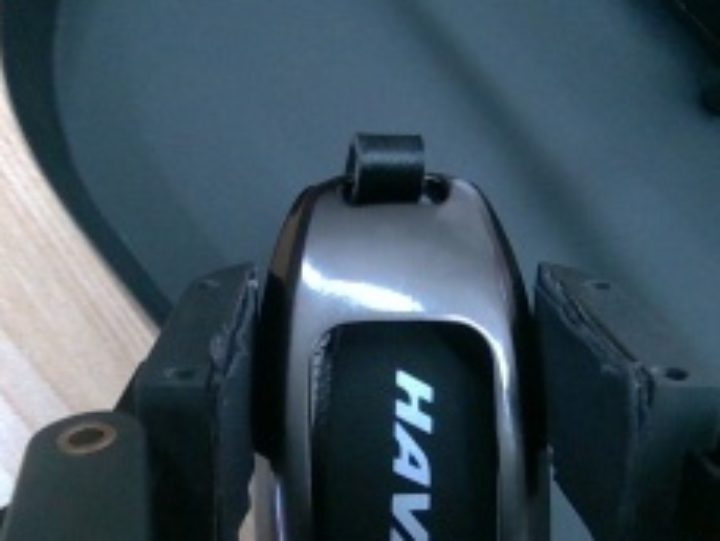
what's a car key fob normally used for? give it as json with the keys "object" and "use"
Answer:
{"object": "car key fob", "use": "locking, unlocking and starting a car"}
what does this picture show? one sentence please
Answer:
a shiny dark key fob with white lettering sits between two black gripper jaws, above a dark grey tray-like surface.
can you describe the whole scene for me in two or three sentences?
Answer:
a glossy dark key fob with a small black loop on its end is between the two black jaws of a gripper. behind it is a smooth, dark grey-blue surface with a raised, curved edge, like a tray. a light wood surface shows along the left side.
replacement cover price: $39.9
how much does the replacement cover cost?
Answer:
the replacement cover costs $39.9.
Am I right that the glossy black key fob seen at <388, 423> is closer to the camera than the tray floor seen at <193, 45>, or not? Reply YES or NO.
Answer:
YES
